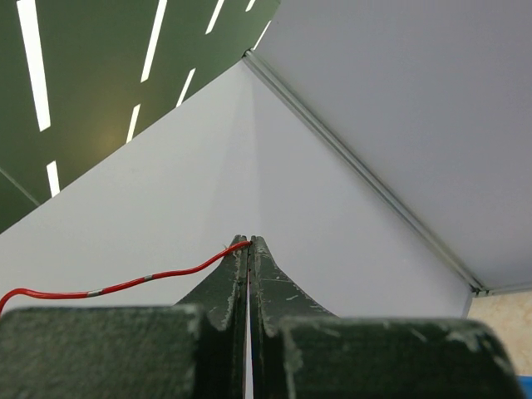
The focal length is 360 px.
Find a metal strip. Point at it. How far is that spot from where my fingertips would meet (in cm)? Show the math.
Where the fingertips would meet: at (249, 246), depth ≈ 14.9 cm
Metal strip: at (257, 64), depth ≈ 100.9 cm
Forward = object depth - fingertip depth = 100.9 - 14.9 = 86.0 cm
Right of the fingertips ≈ 2.2 cm
Down from the fingertips ≈ -39.9 cm
Distance = sqrt(forward^2 + right^2 + down^2) = sqrt(86.0^2 + 2.2^2 + (-39.9)^2) = 94.8 cm
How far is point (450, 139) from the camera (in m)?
0.823
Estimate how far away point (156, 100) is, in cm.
307.5
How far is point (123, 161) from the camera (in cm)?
77.8
